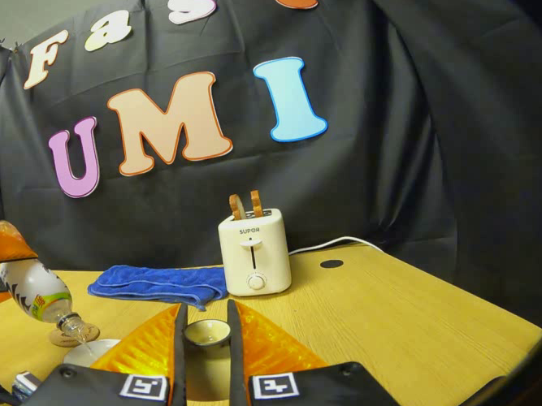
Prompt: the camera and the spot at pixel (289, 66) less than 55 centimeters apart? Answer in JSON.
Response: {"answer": false}

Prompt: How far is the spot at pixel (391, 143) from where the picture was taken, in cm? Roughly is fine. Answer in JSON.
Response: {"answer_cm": 68}

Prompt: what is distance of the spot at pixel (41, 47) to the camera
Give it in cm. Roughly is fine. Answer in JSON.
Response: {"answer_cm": 79}

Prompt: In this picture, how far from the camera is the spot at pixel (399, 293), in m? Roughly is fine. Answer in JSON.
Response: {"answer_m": 0.38}

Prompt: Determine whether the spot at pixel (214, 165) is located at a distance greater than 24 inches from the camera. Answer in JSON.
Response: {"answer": true}

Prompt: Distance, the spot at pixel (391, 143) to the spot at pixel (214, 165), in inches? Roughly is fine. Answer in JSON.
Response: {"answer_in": 21}

